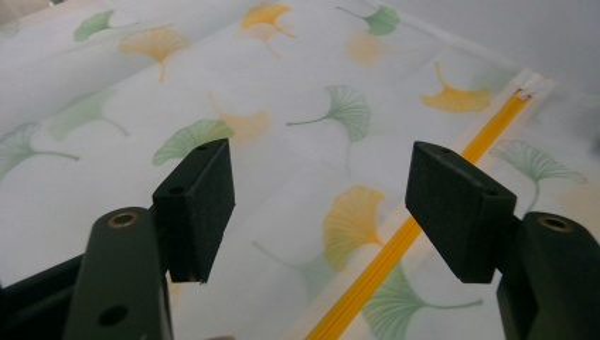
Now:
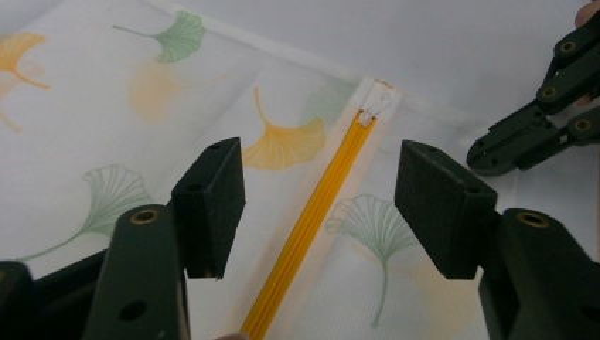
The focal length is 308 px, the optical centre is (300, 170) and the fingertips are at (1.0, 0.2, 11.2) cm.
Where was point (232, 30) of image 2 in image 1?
[419, 23]
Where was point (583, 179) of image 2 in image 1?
out of view
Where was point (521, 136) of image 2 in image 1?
out of view
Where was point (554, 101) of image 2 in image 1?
out of view
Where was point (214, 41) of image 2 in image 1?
[405, 28]
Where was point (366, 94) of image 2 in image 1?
[525, 79]
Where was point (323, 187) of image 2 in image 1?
[487, 130]
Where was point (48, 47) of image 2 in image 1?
[294, 14]
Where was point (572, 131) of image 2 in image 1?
out of view
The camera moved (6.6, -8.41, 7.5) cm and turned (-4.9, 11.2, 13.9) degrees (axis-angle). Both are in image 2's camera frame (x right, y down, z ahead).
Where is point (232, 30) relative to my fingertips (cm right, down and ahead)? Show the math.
In image 1: (419, 23)
Lens distortion: small
Corrected for the turn = (419, 23) rotated by (4.9, -11.2, -13.9) degrees = (317, -21)
Parallax in x = 317 - 232 = 85 px
Pixels from centre = 317 - 300 = 17 px
Depth = (focal length * move right - pixels from centre * move ahead) / parallax = (308 * 6.6 - 17 * 7.5) / 85 = (2032.8 - 127.5) / 85 = 1905.3 / 85 = 22.4 cm
Right of the camera = (x - centre x) * depth / focal length = (232 - 300) * 22.4 / 308 = -4.9 cm
Down from the camera = (y - centre y) * depth / focal length = (30 - 170) * 22.4 / 308 = -10.2 cm
Offset = (right, down, depth) - fingertips = (-4.9, -10.2, 22.4) - (1.0, 0.2, 11.2) = (-5.9, -10.4, 11.2) cm
Between the fingers? no
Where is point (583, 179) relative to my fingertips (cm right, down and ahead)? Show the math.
In image 1: out of view, so can't triangulate
Depth by eye: about 18.1 cm
Right of the camera: about 16.8 cm
Down from the camera: about 0.5 cm
Offset = (right, down, depth) - fingertips = (16.8, 0.5, 18.1) - (1.0, 0.2, 11.2) = (15.8, 0.3, 6.9) cm
Between the fingers? no
